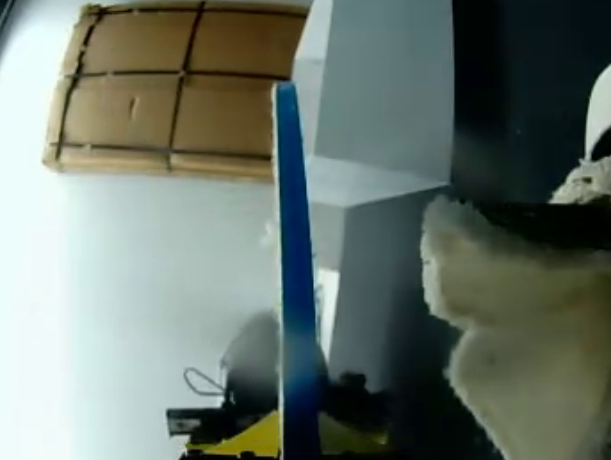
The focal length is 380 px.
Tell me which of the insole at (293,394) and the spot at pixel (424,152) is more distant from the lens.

The spot at pixel (424,152).

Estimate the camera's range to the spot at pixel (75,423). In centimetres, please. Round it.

133 cm.

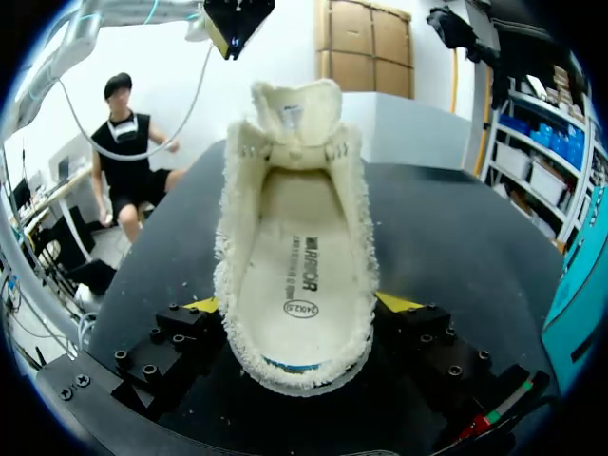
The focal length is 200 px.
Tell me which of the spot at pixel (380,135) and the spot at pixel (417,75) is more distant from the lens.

The spot at pixel (417,75).

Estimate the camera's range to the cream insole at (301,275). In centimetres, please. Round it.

11 cm.

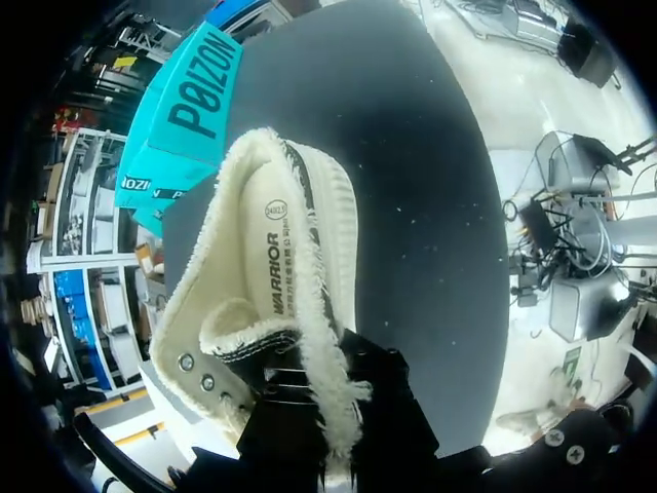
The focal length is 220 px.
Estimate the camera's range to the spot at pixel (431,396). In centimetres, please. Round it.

19 cm.

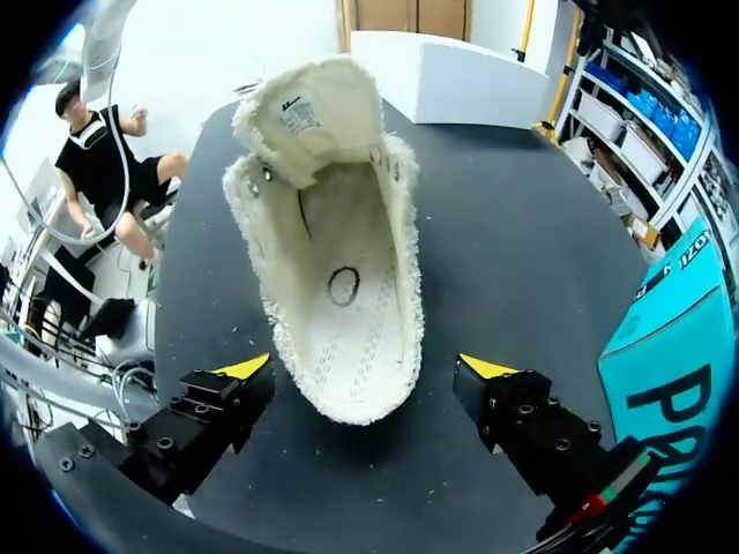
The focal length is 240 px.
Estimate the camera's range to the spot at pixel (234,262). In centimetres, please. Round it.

19 cm.

